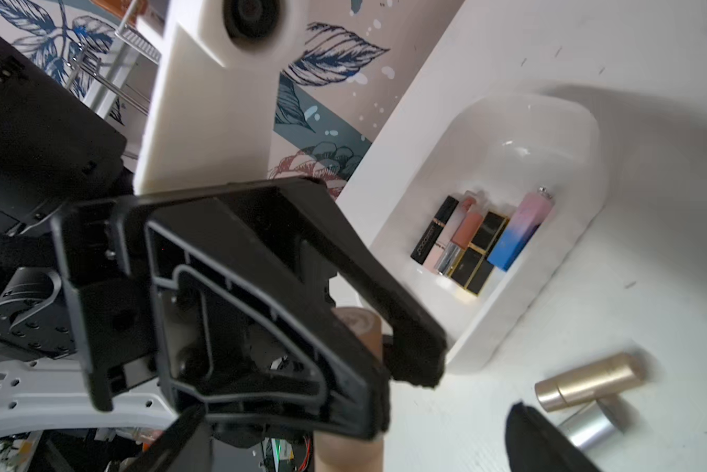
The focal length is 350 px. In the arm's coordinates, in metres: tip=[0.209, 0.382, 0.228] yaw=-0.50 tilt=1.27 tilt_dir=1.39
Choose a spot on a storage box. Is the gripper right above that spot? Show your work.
Storage box: at (539, 129)
Spot straight below the gripper: (359, 424)
Gap right in the picture ≈ 0.045 m
Gap up in the picture ≈ 0.251 m
Picture right, in the arm's axes = (cos(yaw), sin(yaw)) = (cos(-0.50), sin(-0.50)) = (0.878, -0.479)
Picture up, in the arm's axes = (-sin(yaw), cos(yaw)) = (0.479, 0.878)
Move = gap right × picture right + gap up × picture up = 0.045 × (0.878, -0.479) + 0.251 × (0.479, 0.878) = (0.160, 0.199) m
New position = tip + move = (0.209, 0.382) + (0.160, 0.199) = (0.369, 0.581) m
Length of the move = √(0.160² + 0.199²) = 0.255 m
Lined up (within 0.02 m)? 0.255 ≥ 0.02, so no
